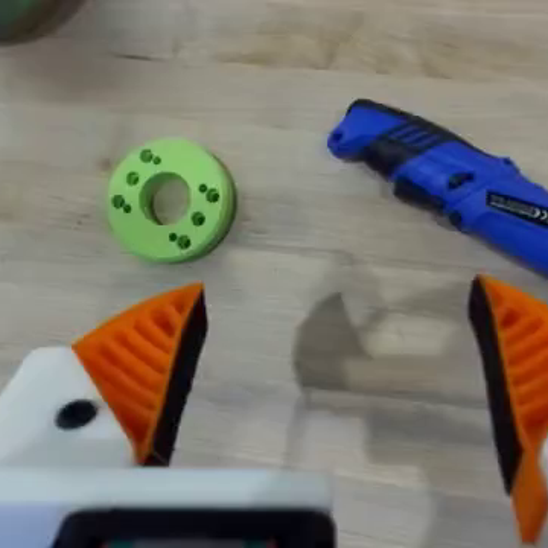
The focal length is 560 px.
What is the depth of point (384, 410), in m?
0.379
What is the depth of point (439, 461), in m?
0.372
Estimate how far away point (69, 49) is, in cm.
43.1
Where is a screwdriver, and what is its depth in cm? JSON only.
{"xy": [448, 177], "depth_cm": 34.7}
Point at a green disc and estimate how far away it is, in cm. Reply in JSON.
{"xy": [168, 159], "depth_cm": 39.2}
